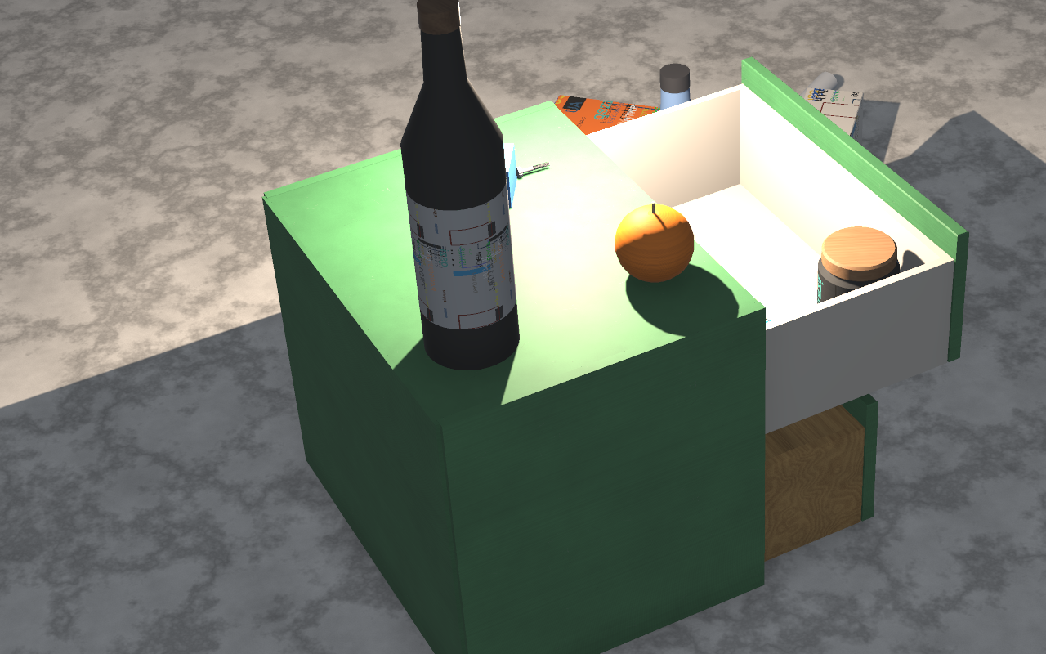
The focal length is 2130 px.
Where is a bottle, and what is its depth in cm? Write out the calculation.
Position in the image: (458, 206)
Edges: (405, 189), (506, 179)
Size in the image = √((506 − 405)² + (189 − 179)²) = 101 px
Real size ≈ 7.5 cm
Depth = focal length × real size ÷ size in the image = 2130 × 7.5 ÷ 101 = 158.2 cm
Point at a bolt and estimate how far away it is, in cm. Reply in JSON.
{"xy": [530, 168], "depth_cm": 186.6}
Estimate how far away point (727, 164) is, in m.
2.075
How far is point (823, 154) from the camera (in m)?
1.932
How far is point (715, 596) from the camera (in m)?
1.856
